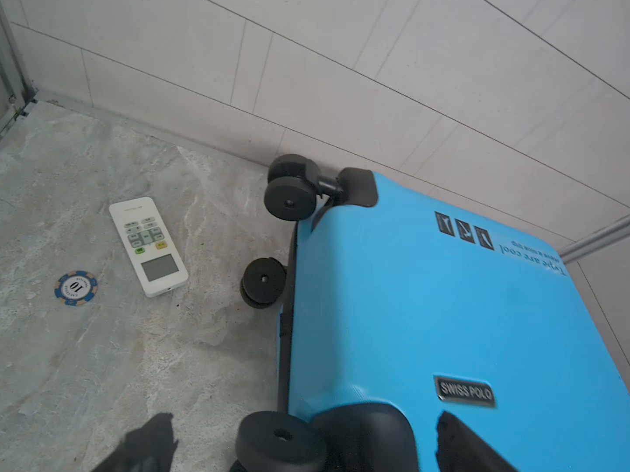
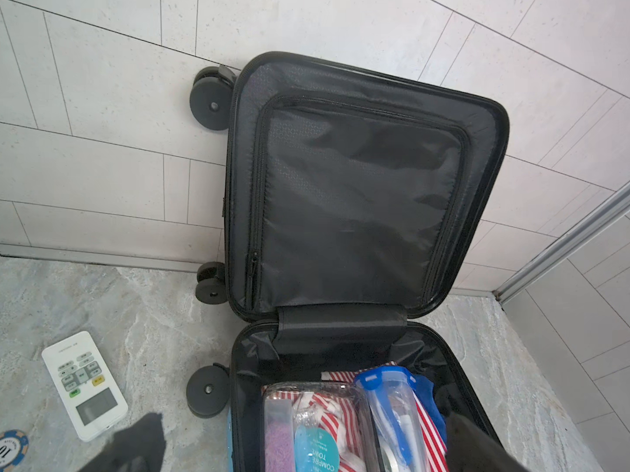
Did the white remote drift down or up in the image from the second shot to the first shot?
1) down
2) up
2
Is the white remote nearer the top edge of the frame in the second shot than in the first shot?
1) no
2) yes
1
